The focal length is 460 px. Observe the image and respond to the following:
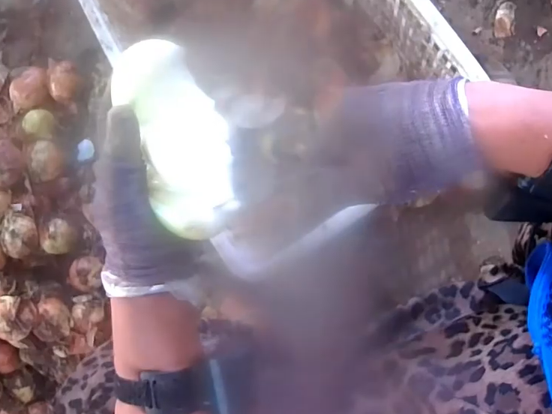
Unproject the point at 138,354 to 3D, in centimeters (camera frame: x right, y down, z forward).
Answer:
(-9.7, 10.7, 30.7)

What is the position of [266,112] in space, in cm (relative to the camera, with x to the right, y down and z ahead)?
(-1.3, -12.6, 60.9)

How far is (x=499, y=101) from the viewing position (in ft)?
0.82

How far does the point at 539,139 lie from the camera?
0.24 meters

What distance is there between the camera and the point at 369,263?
2.335ft

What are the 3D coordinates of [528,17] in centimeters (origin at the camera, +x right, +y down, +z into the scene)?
(46.9, -33.8, 70.7)

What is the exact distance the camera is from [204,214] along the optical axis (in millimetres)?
293

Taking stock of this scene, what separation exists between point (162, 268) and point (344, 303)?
0.45 metres

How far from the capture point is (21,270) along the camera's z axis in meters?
0.82

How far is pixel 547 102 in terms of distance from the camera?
0.793ft

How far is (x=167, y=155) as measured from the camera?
0.30m

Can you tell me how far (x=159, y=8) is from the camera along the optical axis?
0.76m

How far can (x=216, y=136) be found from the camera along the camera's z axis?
317 millimetres
